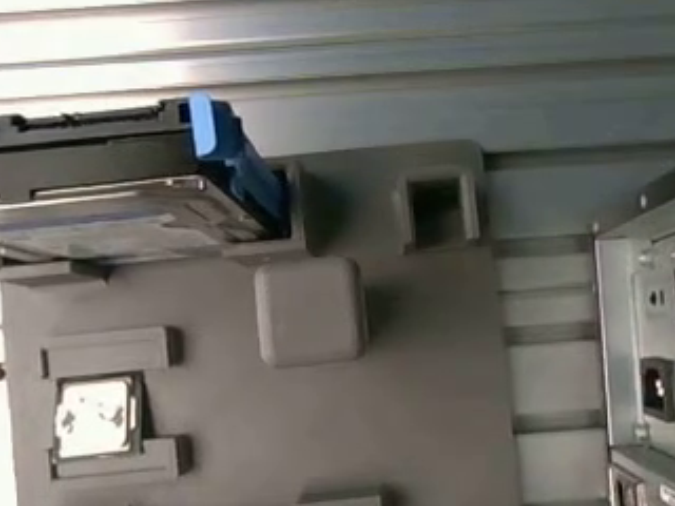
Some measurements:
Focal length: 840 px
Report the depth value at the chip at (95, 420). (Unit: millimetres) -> Approximately 362 millimetres.
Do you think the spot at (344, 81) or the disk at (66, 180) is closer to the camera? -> The disk at (66, 180) is closer to the camera.
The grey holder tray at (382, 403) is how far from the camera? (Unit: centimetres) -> 36.3 centimetres from the camera.
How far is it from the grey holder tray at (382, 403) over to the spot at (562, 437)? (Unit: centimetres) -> Best guess: 8.2 centimetres.
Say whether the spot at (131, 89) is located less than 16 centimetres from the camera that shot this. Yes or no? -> No.
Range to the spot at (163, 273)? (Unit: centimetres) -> That's 37.4 centimetres.
